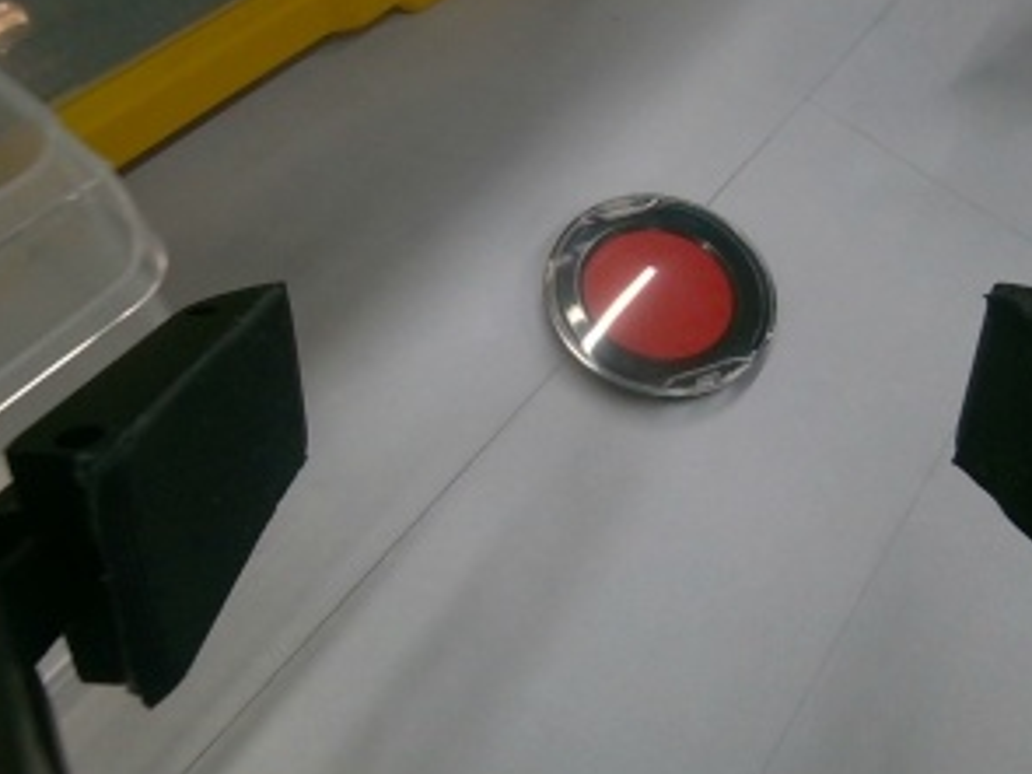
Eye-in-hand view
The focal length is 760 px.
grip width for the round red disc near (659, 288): 4 cm
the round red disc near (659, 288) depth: 20 cm
